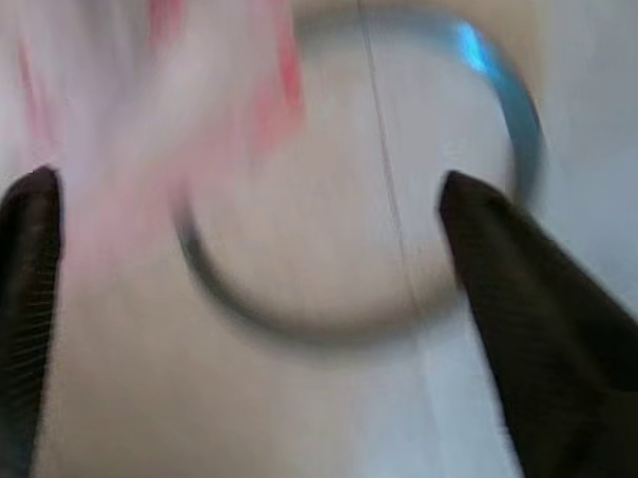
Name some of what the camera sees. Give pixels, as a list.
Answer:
- hoop [296,325]

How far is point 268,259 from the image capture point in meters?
0.491

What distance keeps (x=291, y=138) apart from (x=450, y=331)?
8.53 inches

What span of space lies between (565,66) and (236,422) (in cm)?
36.0

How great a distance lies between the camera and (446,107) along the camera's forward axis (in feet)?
1.550

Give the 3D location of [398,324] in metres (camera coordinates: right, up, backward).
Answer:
(0.057, -0.066, -0.546)

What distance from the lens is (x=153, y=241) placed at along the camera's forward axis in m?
0.461

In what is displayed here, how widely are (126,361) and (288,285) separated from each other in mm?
136

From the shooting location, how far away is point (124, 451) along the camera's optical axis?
540 mm

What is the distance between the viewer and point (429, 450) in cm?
62.4

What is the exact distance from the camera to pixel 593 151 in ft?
1.705

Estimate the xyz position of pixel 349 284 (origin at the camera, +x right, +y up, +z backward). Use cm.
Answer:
(1.9, -3.4, -52.0)

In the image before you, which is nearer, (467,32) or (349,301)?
(467,32)

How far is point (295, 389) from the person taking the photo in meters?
0.554

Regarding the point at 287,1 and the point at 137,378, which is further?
the point at 137,378

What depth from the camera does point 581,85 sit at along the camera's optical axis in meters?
0.492

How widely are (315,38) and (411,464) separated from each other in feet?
1.286
